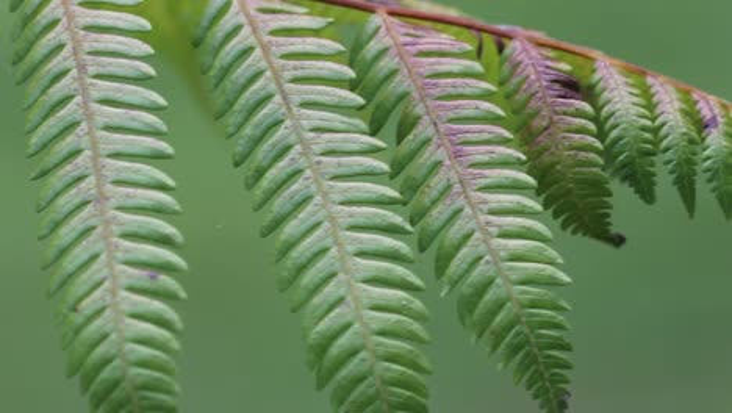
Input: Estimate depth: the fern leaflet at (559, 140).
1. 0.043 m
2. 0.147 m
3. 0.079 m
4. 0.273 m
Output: 4
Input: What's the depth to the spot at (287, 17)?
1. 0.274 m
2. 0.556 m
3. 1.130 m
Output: 1
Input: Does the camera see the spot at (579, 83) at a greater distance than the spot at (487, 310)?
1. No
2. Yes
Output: 2
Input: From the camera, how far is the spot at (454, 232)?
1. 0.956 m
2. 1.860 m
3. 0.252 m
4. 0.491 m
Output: 3
